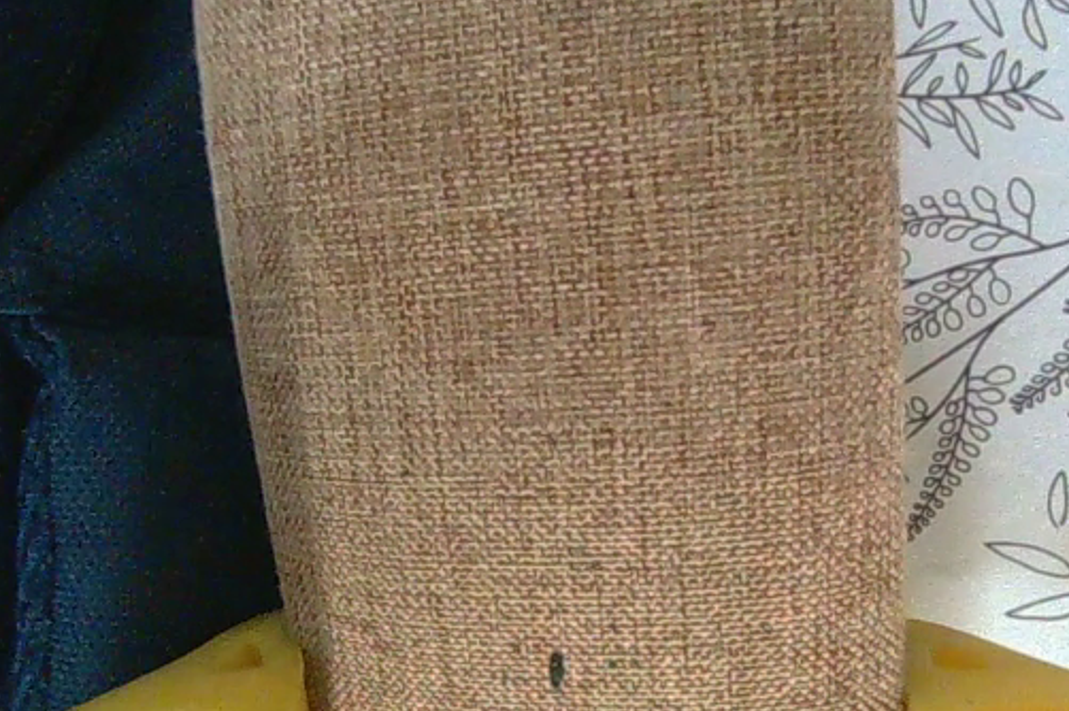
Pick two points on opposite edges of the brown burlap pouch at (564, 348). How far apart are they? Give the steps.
Real size ≈ 5.6 cm
Endpoints: (242, 354), (898, 342)
Apparent size = √((898 - 242)² + (354 - 342)²) = 656 px
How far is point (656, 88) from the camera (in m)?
0.064
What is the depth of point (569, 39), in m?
0.064
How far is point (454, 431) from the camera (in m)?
0.069
